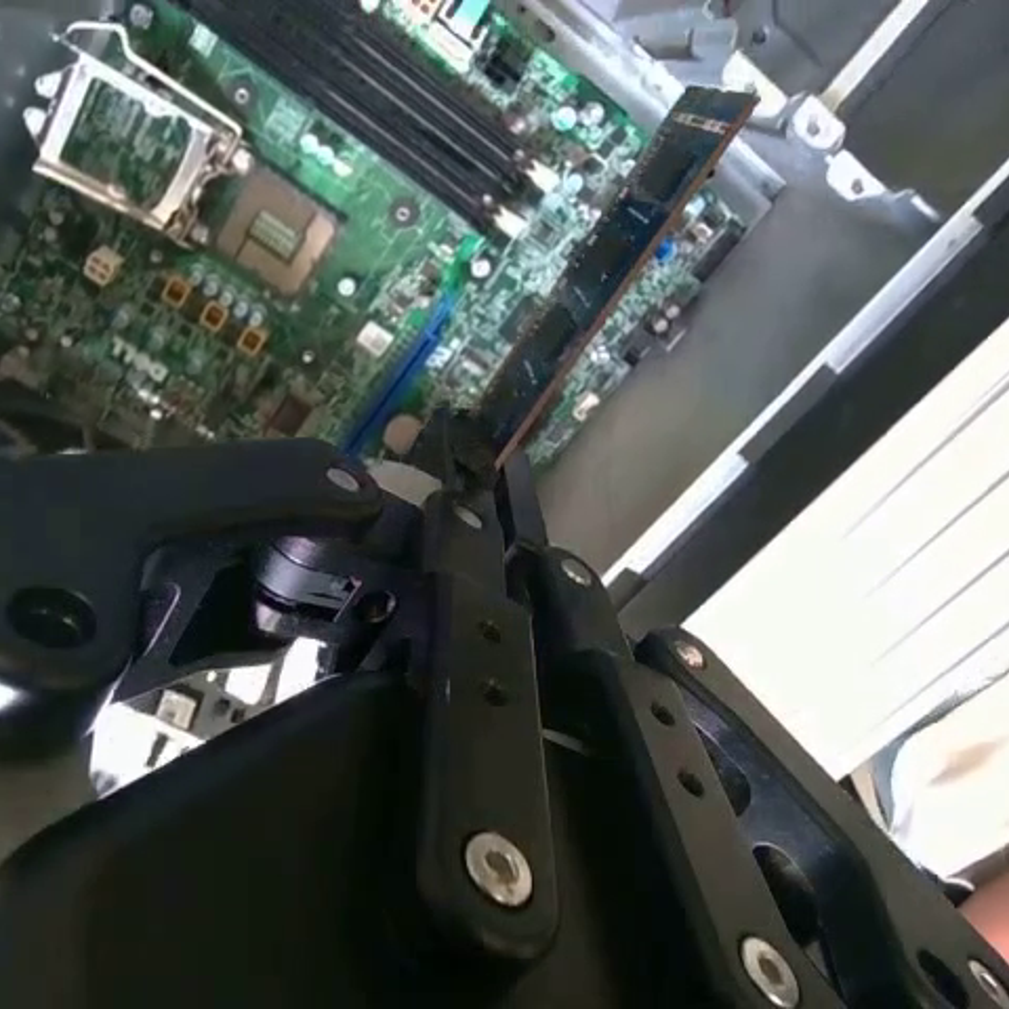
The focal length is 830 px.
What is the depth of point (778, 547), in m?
0.233
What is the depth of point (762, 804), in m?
0.098
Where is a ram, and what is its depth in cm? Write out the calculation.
Position in the image: (621, 261)
Opposite edges: (490, 435), (723, 93)
Apparent size = √((723 - 490)² + (435 - 93)²) = 414 px
True size ≈ 7.0 cm
Distance from the camera = focal length · true size / apparent size = 830 · 7.0 / 414 = 14.0 cm
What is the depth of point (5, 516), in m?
0.075
